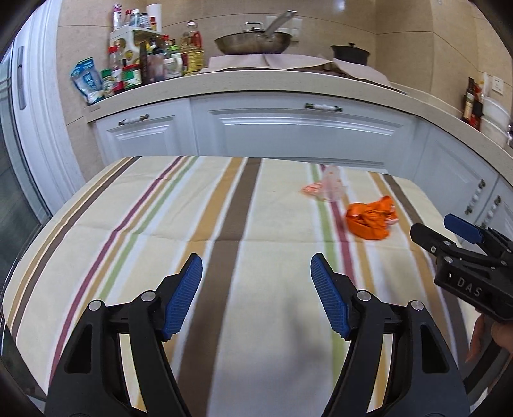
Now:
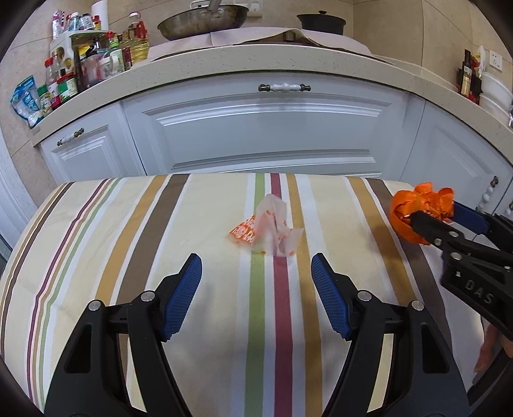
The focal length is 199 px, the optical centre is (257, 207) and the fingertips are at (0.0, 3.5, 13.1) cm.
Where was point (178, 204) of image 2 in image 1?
[259, 175]
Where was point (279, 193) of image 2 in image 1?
[328, 177]
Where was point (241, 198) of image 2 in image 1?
[304, 176]
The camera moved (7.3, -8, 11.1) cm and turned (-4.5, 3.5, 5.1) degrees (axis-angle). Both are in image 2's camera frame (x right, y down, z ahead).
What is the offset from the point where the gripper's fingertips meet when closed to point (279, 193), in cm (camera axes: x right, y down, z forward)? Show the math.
In image 1: (328, 177)
Lens distortion: too large to triangulate
Depth ≈ 23.6 cm
Right of the camera = (x − centre x) × depth / focal length = (279 − 257) × 23.6 / 199 = 2.6 cm
Down from the camera = (y − centre y) × depth / focal length = (193 − 207) × 23.6 / 199 = -1.7 cm
Offset = (right, down, depth) − fingertips = (2.6, -1.7, 23.6) − (0.0, 3.5, 13.1) = (2.6, -5.2, 10.5) cm
Would the fingertips close on that exact spot? no
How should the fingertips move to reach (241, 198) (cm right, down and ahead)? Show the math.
In image 1: (304, 176)
Lens distortion: small
Corrected for the turn = (304, 176) rotated by (4.5, -3.5, -5.1) degrees = (288, 157)
Parallax in x = 288 − 241 = 47 px
Pixels from centre = 288 − 257 = 31 px
Depth = (focal length × move right − pixels from centre × move ahead) / parallax = (199 × 7.3 − 31 × 11.1) / 47 = (1452.7 − 344.1) / 47 = 1108.6 / 47 = 23.6 cm
Right of the camera = (x − centre x) × depth / focal length = (241 − 257) × 23.6 / 199 = -1.9 cm
Down from the camera = (y − centre y) × depth / focal length = (198 − 207) × 23.6 / 199 = -1.1 cm
Offset = (right, down, depth) − fingertips = (-1.9, -1.1, 23.6) − (0.0, 3.5, 13.1) = (-1.9, -4.6, 10.5) cm
Would the fingertips close on that exact spot? no
